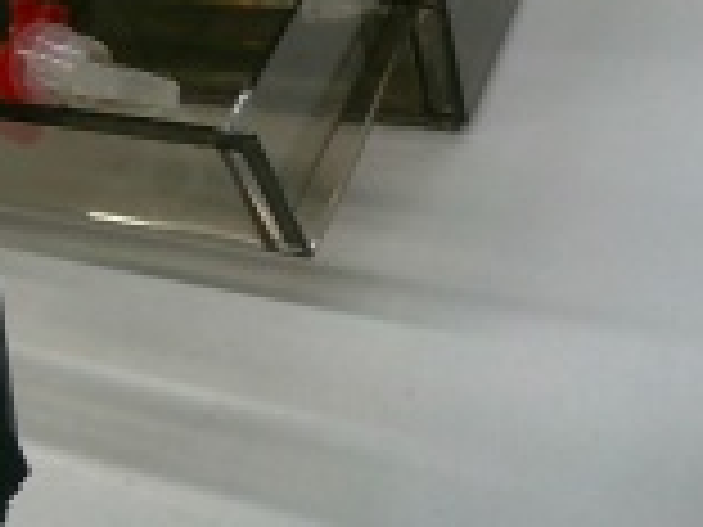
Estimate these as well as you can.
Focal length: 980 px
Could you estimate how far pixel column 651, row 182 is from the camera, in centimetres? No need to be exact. 20 cm
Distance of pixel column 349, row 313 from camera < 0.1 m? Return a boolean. false
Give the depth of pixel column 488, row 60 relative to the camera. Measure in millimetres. 231 mm
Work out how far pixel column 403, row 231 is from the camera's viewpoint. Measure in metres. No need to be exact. 0.21 m
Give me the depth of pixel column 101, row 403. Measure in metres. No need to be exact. 0.20 m
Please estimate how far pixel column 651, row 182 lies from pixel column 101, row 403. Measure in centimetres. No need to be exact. 12 cm
